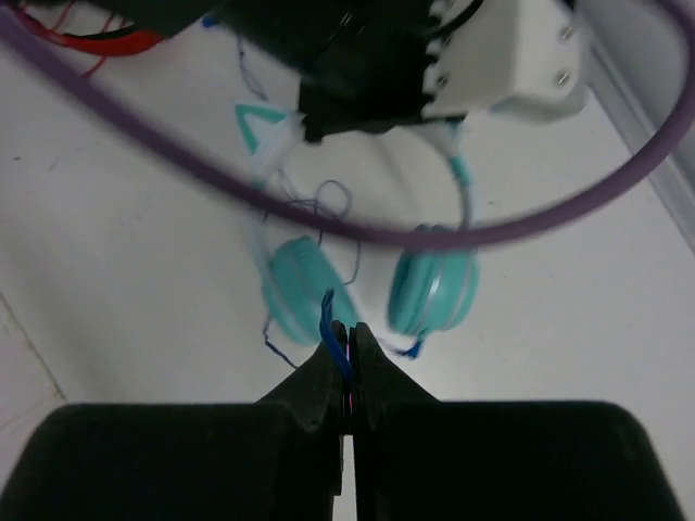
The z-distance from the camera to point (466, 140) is 19.5 inches.
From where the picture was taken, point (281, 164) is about 18.9 inches away.
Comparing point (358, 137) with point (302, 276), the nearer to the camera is point (302, 276).
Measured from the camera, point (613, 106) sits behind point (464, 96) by 12.5 inches.
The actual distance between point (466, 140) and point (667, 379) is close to 14.6 inches.
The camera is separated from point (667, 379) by 19.8 inches.
